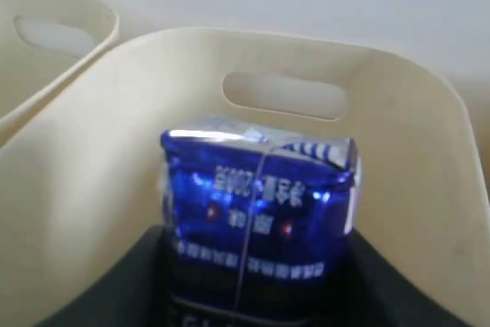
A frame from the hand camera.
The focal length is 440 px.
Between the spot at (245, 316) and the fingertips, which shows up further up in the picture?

the fingertips

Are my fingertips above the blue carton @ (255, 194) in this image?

no

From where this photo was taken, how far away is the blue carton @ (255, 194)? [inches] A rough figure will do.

3 in

